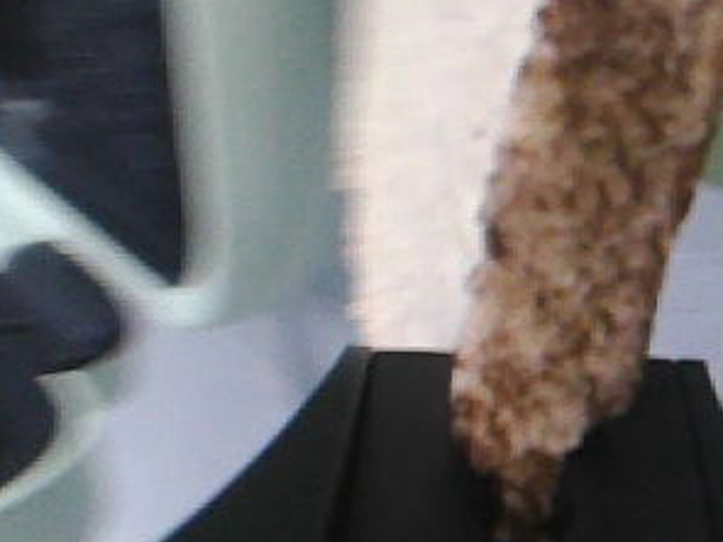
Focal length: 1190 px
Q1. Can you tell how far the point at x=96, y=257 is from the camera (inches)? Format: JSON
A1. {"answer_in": 12.2}

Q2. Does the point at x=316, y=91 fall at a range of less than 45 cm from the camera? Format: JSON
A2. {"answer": true}

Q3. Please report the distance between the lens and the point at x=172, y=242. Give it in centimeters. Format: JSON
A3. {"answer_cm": 27.4}

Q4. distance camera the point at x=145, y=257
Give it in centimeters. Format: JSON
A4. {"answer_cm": 28.8}

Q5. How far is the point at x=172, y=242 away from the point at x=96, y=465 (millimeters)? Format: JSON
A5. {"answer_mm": 49}

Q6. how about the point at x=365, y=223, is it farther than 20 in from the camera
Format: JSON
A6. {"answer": false}

